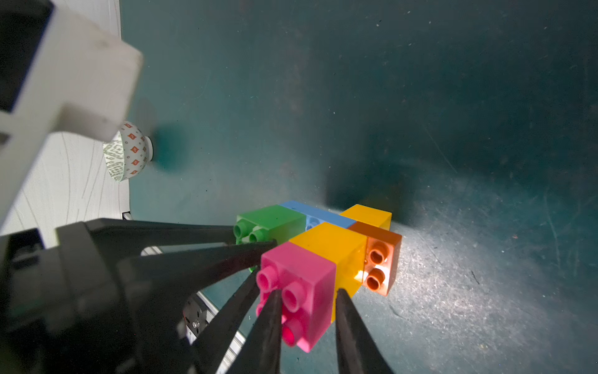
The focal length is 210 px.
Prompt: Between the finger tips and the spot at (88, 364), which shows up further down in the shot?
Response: the spot at (88, 364)

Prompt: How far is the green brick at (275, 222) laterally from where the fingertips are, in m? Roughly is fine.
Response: left by 0.02 m

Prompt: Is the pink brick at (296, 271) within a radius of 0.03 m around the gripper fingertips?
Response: yep

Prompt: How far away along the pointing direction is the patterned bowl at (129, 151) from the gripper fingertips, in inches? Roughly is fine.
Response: ~12 in

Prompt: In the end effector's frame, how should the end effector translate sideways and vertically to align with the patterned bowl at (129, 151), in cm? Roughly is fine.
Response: left by 32 cm, down by 3 cm

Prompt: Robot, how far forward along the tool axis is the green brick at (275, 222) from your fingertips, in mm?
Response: ~55 mm

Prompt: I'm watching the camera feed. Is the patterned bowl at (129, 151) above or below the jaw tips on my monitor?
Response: above

